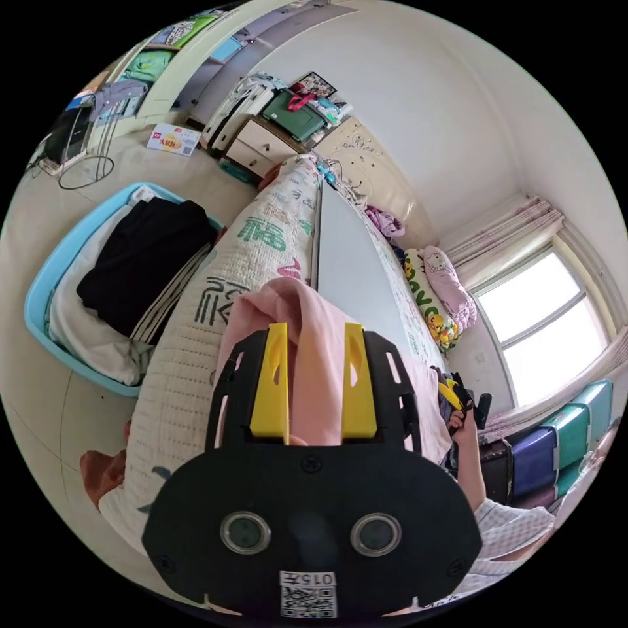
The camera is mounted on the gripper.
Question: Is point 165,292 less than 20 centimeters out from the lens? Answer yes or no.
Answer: no

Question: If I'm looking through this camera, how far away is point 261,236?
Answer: About 34.5 centimeters.

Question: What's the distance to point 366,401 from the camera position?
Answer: 7.2 centimeters.

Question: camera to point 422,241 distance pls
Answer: I'd say 231.3 centimeters.

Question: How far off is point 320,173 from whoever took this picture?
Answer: Point 320,173 sits about 118.8 centimeters away.

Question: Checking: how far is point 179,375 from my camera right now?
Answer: Around 15.0 centimeters.

